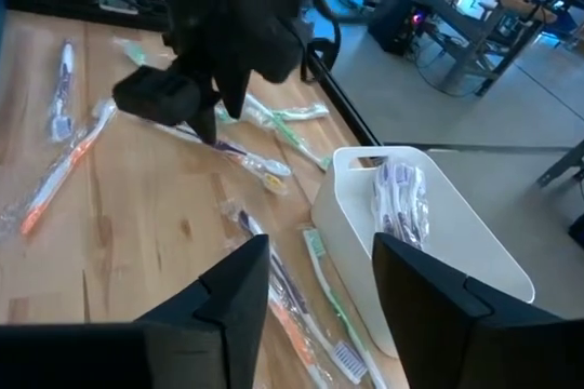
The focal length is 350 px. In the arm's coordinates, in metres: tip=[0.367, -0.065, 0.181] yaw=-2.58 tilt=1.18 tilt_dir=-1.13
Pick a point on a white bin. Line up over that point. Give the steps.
White bin: at (464, 244)
Where the gripper would land: below the image
Error right in the image ~ 0.217 m
Error up in the image ~ 0.159 m
Image right, in the arm's axes = (cos(yaw), sin(yaw)) = (cos(-2.58), sin(-2.58)) = (-0.846, -0.533)
Image up, in the arm's axes = (-sin(yaw), cos(yaw)) = (0.533, -0.846)
Move = error right * image right + error up * image up = 0.217 * (-0.846, -0.533) + 0.159 * (0.533, -0.846) = (-0.099, -0.250) m
New position = tip + move = (0.367, -0.065) + (-0.099, -0.250) = (0.268, -0.315) m
Length of the move = sqrt((-0.099)**2 + (-0.250)**2) = 0.269 m
Lined up before the move (within 0.02 m)? 0.269 >= 0.02, so no
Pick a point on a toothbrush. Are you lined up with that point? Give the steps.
Toothbrush: at (313, 239)
Where the gripper would land: below the image
Error right in the image ~ 0.063 m
Error up in the image ~ 0.156 m
Image right, in the arm's axes = (cos(yaw), sin(yaw)) = (cos(-2.58), sin(-2.58)) = (-0.846, -0.533)
Image up, in the arm's axes = (-sin(yaw), cos(yaw)) = (0.533, -0.846)
Move = error right * image right + error up * image up = 0.063 * (-0.846, -0.533) + 0.156 * (0.533, -0.846) = (0.030, -0.166) m
New position = tip + move = (0.367, -0.065) + (0.030, -0.166) = (0.397, -0.231) m
Length of the move = sqrt(0.030**2 + (-0.166)**2) = 0.169 m
Lined up (within 0.02 m)? 0.169 >= 0.02, so no
